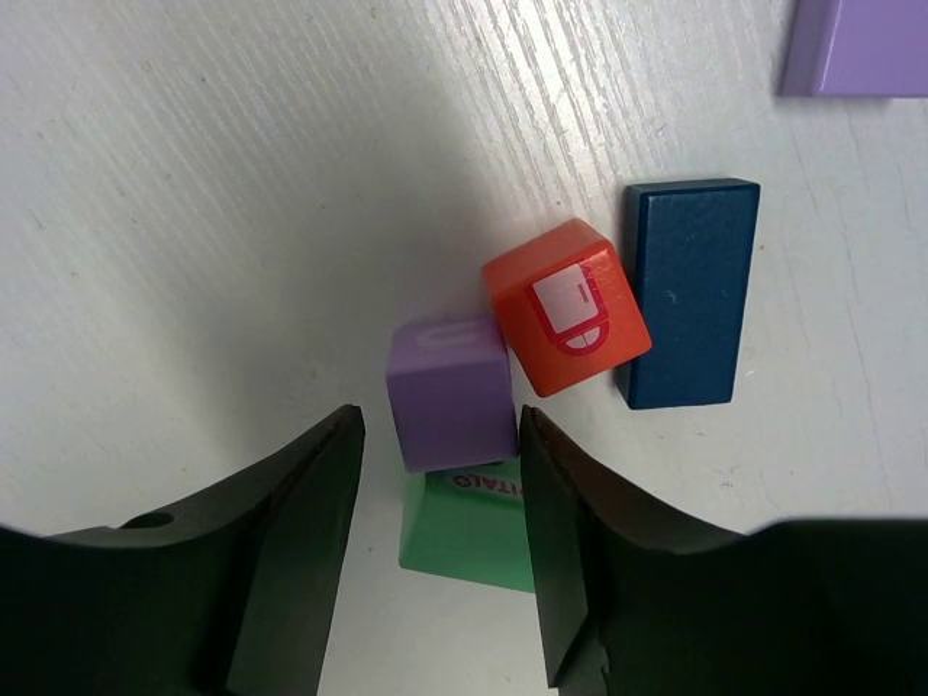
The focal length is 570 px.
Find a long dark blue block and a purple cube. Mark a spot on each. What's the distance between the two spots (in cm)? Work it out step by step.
Long dark blue block: pixel (690, 228), depth ~ 13.8 cm
Purple cube: pixel (450, 384), depth ~ 13.4 cm
Difference in the image plane ~ 7.0 cm
Depth difference = 13.8 - 13.4 = 0.4 cm
Straight-line distance = sqrt(difference in the image plane**2 + depth difference**2) = sqrt(7.0**2 + 0.4**2) = 7.0 cm
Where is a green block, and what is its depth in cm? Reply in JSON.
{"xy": [461, 514], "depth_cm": 15.2}
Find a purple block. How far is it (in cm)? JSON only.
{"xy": [856, 47], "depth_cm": 12.3}
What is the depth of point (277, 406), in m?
0.170
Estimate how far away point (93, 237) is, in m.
0.148
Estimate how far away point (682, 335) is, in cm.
14.9
